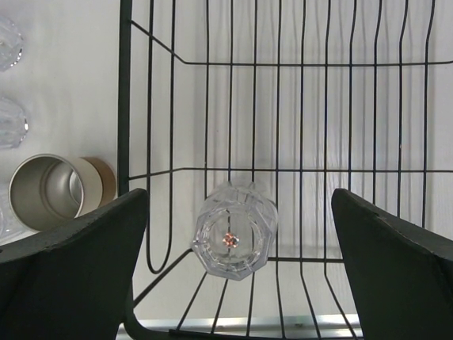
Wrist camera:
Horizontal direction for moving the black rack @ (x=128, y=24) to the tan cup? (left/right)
left
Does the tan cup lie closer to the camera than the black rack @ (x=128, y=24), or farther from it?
farther
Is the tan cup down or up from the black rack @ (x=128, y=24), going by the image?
down
